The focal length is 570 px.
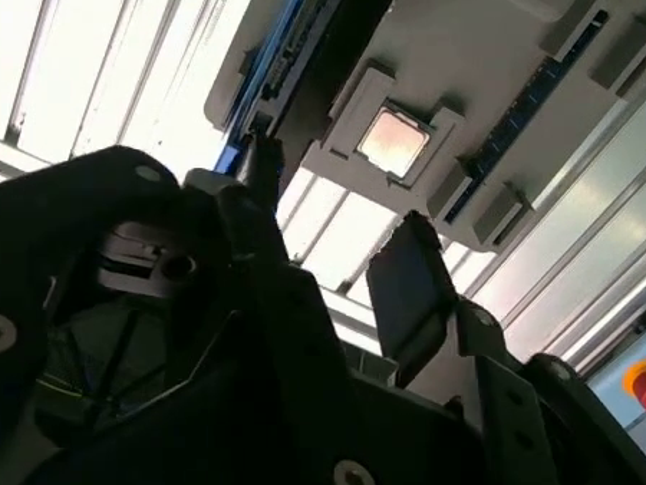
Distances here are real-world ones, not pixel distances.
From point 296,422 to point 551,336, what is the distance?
0.410 metres

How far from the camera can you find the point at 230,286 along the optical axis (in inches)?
3.68

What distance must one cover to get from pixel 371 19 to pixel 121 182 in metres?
0.100

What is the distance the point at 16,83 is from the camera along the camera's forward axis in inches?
12.94

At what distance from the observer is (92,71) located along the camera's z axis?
326mm

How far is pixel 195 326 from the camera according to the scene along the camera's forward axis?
0.102 m

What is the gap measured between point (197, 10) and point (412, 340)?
0.252 meters

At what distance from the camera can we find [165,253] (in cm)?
10.1

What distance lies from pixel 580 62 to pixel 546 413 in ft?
0.861

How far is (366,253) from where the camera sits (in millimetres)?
394

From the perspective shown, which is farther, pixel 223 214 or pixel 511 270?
pixel 511 270

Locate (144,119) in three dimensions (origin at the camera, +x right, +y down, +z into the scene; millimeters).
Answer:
(-109, -75, 342)

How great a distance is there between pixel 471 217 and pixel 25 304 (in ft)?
1.068

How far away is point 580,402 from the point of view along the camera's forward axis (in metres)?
0.109

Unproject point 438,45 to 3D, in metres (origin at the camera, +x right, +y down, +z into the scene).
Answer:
(0.062, -0.107, 0.310)

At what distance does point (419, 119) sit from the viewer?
0.332 meters

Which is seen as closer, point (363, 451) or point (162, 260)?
point (363, 451)

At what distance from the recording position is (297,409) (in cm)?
7.0

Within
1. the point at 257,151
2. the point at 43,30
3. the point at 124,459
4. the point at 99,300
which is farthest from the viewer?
the point at 43,30

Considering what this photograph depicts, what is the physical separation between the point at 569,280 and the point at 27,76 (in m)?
0.378

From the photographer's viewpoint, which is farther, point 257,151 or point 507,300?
point 507,300

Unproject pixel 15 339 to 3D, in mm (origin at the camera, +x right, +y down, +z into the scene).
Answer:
(-35, 11, 64)

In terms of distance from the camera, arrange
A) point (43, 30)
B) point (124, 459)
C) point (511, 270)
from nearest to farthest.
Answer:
point (124, 459)
point (43, 30)
point (511, 270)
